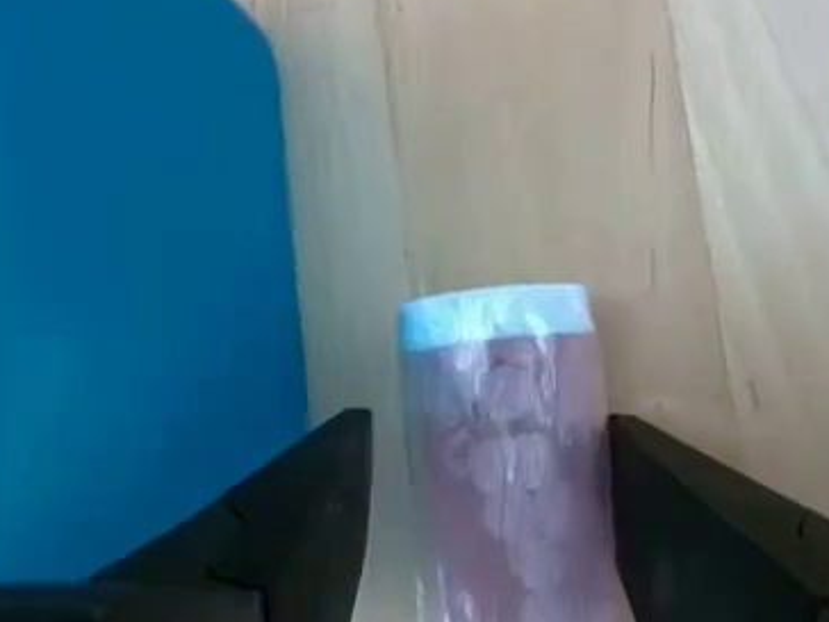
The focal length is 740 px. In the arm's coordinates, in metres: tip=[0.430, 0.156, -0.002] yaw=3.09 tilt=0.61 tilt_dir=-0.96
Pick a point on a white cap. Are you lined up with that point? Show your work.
White cap: pixel (524, 311)
Going straight down, the gripper lands at: (491, 449)
Error right in the image ≈ 0.010 m
Error up in the image ≈ 0.019 m
Image right, in the arm's axes = (cos(yaw), sin(yaw)) = (cos(3.09), sin(3.09)) = (-0.999, 0.052)
Image up, in the arm's axes = (-sin(yaw), cos(yaw)) = (-0.052, -0.999)
Move = error right × image right + error up × image up = 0.010 × (-0.999, 0.052) + 0.019 × (-0.052, -0.999) = (-0.011, -0.018) m
New position = tip + move = (0.430, 0.156) + (-0.011, -0.018) = (0.419, 0.138) m
Distance to move = √((-0.011)² + (-0.018)²) = 0.021 m
Lined up (within 0.02 m)? 0.021 ≥ 0.02, so no
